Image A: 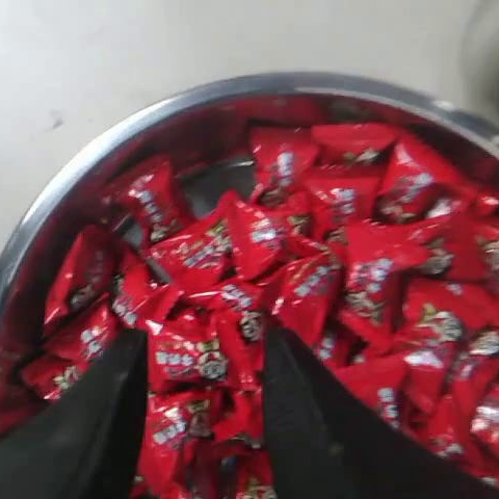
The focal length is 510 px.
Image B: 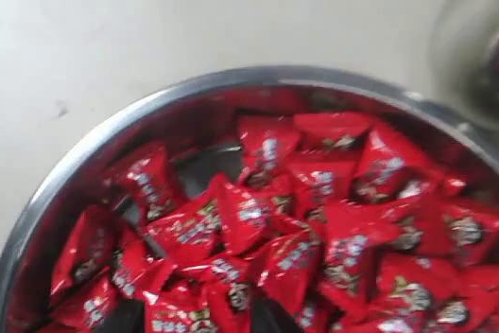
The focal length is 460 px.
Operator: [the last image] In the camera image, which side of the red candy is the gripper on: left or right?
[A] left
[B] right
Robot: B
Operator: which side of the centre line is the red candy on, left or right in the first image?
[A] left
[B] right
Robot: A
